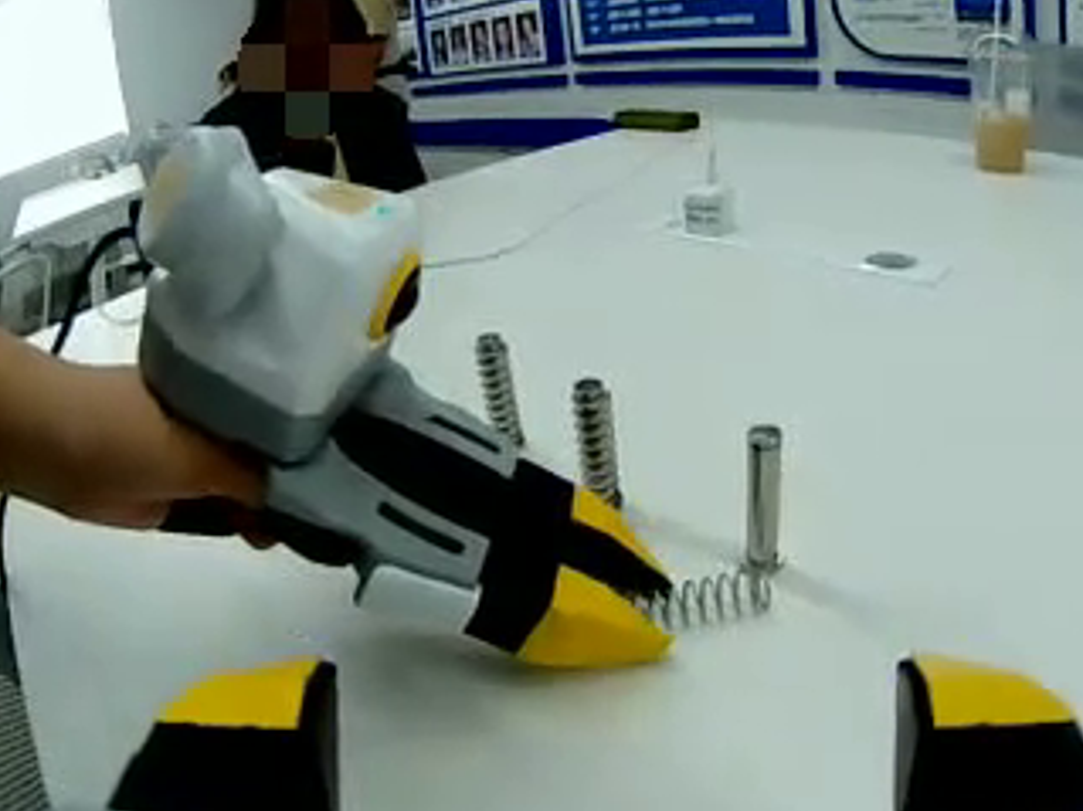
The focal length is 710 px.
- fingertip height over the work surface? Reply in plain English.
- The tips are 7.9 cm up.
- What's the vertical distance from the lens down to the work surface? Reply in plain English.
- The camera is at 18.7 cm.
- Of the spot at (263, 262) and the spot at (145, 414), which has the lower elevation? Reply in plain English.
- The spot at (145, 414) is lower.
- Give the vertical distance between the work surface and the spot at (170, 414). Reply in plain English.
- It's 11.0 cm up.
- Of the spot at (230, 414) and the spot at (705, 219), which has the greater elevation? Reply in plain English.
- The spot at (230, 414) is higher.
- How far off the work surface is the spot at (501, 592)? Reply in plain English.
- It's 4.7 cm up.
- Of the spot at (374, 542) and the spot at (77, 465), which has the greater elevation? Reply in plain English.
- It's the spot at (77, 465).
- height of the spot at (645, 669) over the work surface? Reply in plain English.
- It's 0.0 cm up.
